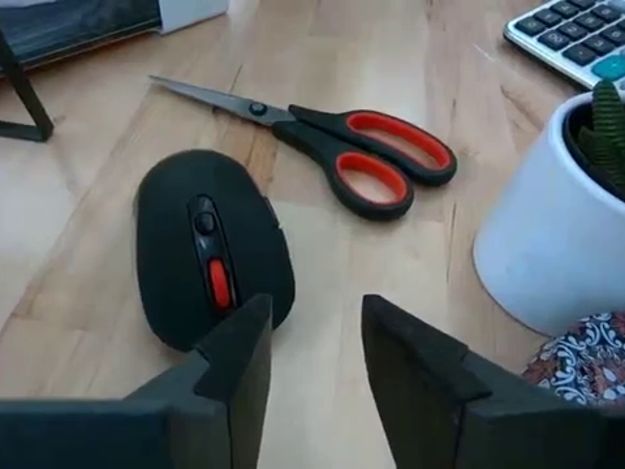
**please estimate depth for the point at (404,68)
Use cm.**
around 31.1 centimeters

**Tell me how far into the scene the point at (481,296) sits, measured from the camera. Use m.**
around 0.199 meters

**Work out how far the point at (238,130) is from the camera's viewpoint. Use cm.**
around 25.3 centimeters

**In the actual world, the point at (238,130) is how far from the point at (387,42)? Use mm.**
around 154 millimeters

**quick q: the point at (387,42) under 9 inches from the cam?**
no

